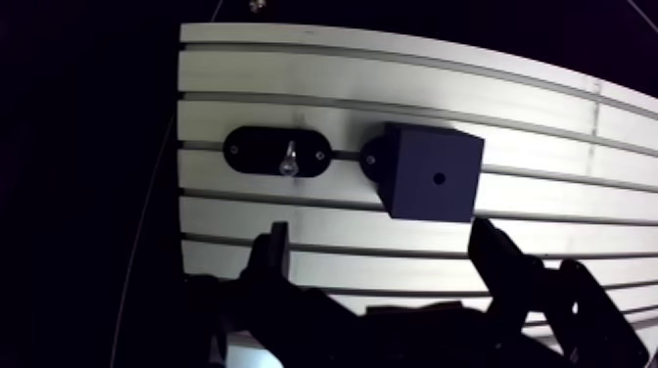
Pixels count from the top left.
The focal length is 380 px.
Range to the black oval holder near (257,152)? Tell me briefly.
I'd say 350 mm.
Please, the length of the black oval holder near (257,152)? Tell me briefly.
It's about 107 mm long.
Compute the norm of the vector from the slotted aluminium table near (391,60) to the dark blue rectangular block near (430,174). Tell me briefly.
Close to 127 mm.
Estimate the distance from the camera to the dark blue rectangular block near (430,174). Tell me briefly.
About 298 mm.
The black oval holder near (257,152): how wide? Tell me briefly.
About 46 mm across.
